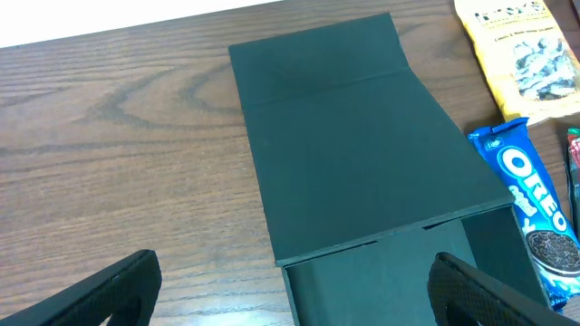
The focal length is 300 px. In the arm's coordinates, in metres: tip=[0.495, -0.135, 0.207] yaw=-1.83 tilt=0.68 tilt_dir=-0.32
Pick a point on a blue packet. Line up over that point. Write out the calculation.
Blue packet: at (502, 143)
Spot straight below the gripper: (281, 246)
Gap right in the picture ≈ 0.225 m
Gap up in the picture ≈ 0.101 m
Picture right, in the arm's axes = (cos(yaw), sin(yaw)) = (cos(-1.83), sin(-1.83)) = (-0.256, -0.967)
Picture up, in the arm's axes = (-sin(yaw), cos(yaw)) = (0.967, -0.256)
Move = gap right * picture right + gap up * picture up = 0.225 * (-0.256, -0.967) + 0.101 * (0.967, -0.256) = (0.040, -0.243) m
Target = tip + move = (0.495, -0.135) + (0.040, -0.243) = (0.535, -0.378) m
Distance to move = sqrt(0.040^2 + (-0.243)^2) = 0.246 m
Lined up before moving (within 0.02 m)? 0.246 >= 0.02, so no
